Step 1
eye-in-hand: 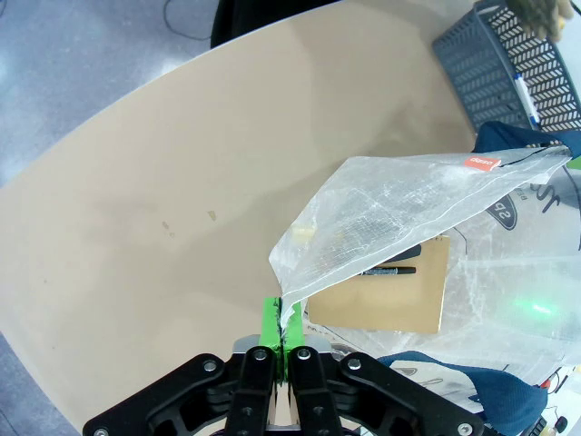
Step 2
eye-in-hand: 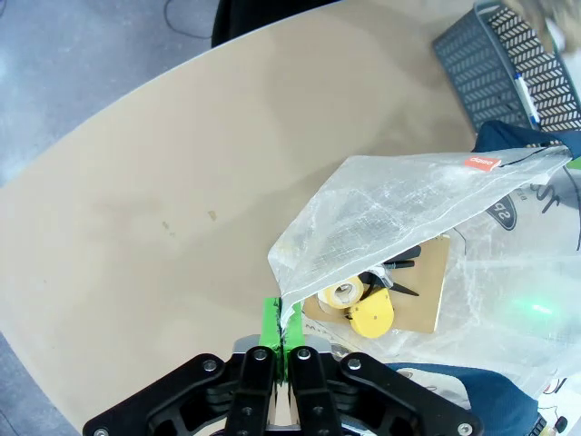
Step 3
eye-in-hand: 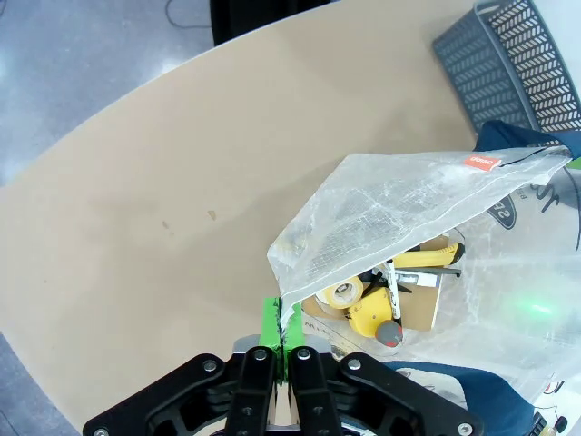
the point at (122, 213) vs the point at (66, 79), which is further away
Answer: point at (66, 79)
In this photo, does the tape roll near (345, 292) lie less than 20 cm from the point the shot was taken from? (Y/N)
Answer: N
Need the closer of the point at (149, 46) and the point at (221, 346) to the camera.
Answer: point at (221, 346)
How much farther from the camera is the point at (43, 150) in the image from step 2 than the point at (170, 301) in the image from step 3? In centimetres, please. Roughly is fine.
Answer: 62
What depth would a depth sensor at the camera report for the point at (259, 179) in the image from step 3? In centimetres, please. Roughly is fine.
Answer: 41
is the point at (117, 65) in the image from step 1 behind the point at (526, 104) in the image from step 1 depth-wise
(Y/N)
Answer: Y
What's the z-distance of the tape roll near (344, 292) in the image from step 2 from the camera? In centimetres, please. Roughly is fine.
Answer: 37
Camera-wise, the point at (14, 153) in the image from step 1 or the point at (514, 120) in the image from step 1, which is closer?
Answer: point at (514, 120) in the image from step 1
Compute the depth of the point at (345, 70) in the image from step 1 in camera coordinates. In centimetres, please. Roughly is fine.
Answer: 40
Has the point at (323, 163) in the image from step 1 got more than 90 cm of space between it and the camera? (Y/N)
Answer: N
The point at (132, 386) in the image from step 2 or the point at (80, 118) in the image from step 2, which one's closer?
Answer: point at (132, 386) in the image from step 2
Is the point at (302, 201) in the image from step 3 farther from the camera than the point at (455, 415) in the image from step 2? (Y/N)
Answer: Y
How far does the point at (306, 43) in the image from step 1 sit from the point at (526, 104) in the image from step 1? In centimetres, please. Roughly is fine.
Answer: 30
